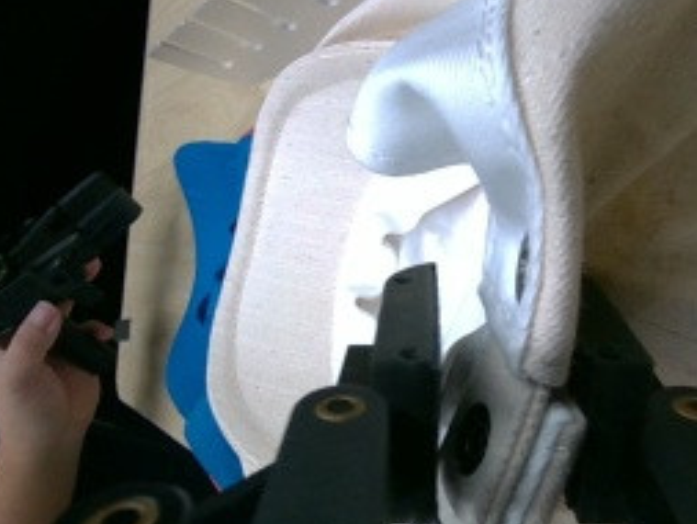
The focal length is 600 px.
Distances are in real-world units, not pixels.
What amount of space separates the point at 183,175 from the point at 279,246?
168 mm

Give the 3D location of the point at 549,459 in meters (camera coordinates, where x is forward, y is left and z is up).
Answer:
(0.072, -0.025, -0.025)

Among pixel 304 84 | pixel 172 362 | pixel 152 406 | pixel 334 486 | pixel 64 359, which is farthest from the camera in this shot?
pixel 152 406

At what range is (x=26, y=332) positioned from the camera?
1.382 feet

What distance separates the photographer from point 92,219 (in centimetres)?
44.0

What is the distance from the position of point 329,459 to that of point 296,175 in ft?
0.628

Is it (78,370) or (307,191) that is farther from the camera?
(78,370)

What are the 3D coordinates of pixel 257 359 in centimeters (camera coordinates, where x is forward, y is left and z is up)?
(25.2, 3.6, -4.0)

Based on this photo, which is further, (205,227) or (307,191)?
(205,227)

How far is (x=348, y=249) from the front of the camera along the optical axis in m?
0.237

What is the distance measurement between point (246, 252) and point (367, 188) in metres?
0.061

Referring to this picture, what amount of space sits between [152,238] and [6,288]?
0.515 feet

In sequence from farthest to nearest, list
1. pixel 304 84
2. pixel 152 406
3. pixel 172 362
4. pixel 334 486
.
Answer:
pixel 152 406, pixel 172 362, pixel 304 84, pixel 334 486

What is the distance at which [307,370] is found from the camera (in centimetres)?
24.0

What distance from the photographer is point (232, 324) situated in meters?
0.260

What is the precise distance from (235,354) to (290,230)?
0.187 ft

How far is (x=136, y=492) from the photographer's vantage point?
64 millimetres

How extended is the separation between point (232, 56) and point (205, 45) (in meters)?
0.018

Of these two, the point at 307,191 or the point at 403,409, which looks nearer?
the point at 403,409

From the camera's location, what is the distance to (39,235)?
1.520 ft

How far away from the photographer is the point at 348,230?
9.35 inches

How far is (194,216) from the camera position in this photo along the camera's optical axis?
0.416 meters

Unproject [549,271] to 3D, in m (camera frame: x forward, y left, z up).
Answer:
(0.072, -0.025, -0.001)
